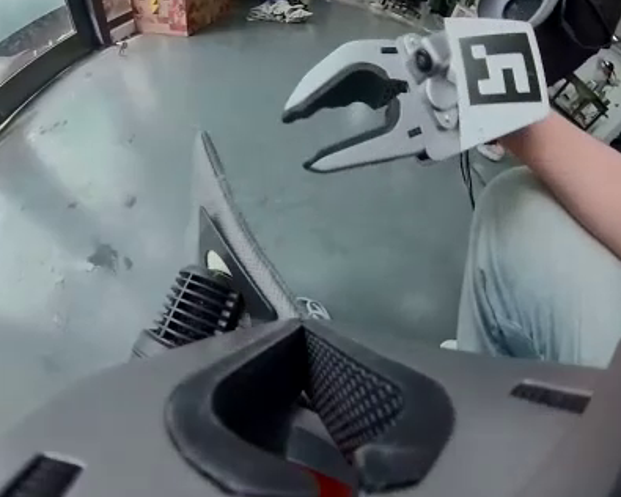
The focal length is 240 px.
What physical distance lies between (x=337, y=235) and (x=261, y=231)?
7.85 inches

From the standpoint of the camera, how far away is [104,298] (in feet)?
1.440

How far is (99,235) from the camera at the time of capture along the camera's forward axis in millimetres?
483

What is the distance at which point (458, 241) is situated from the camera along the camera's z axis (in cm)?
71.5

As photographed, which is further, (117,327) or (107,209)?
(107,209)

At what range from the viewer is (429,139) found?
0.542 ft

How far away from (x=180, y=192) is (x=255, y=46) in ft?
3.518

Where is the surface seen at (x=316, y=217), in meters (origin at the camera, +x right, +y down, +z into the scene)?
(0.017, -0.083, 0.641)

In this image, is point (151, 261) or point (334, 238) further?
point (334, 238)

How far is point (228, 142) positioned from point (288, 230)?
1.213 feet

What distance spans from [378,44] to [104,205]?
722mm

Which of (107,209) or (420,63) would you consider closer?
(420,63)

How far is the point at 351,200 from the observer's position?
689 millimetres

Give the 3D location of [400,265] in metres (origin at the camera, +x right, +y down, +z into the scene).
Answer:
(0.245, 0.049, 0.636)

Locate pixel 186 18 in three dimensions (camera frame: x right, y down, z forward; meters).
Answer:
(-0.703, -1.274, 0.850)

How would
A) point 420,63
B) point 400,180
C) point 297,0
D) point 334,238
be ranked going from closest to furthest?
1. point 420,63
2. point 334,238
3. point 400,180
4. point 297,0

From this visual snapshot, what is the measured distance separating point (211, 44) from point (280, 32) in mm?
524

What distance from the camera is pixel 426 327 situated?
1.905 feet

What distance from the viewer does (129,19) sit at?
2.689 ft

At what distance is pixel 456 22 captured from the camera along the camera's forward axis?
0.341 ft

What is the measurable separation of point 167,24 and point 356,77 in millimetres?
1611

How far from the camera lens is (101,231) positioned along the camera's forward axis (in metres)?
0.487

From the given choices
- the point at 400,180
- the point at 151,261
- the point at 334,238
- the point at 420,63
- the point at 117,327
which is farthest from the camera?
the point at 400,180
